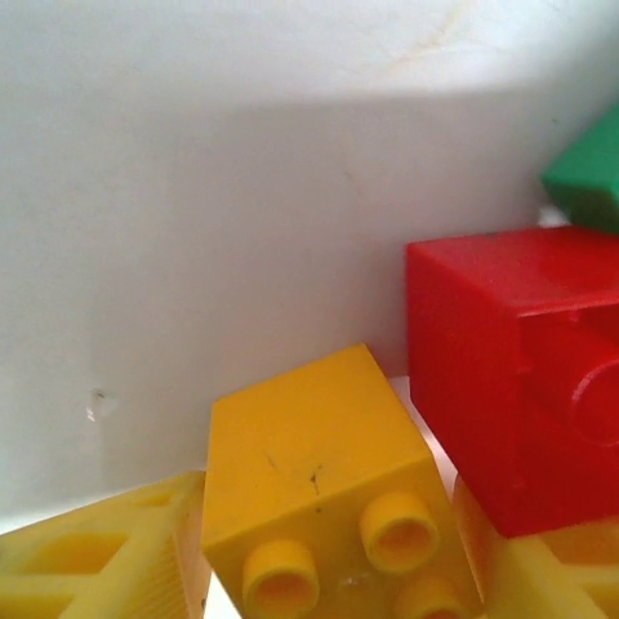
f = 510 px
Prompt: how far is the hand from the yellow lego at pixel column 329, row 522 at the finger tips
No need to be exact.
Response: 0.03 m.

